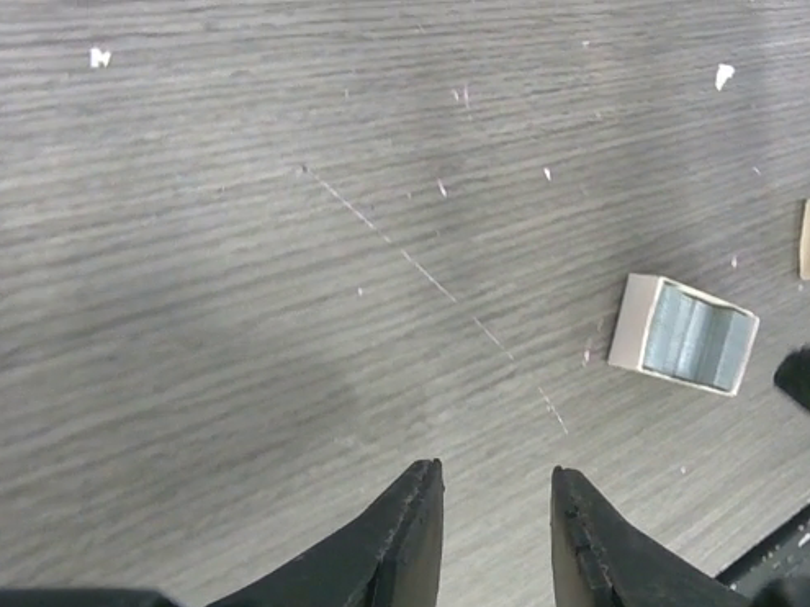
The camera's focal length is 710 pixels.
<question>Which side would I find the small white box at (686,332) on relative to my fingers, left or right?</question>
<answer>right</answer>
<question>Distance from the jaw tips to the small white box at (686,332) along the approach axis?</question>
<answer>0.079 m</answer>
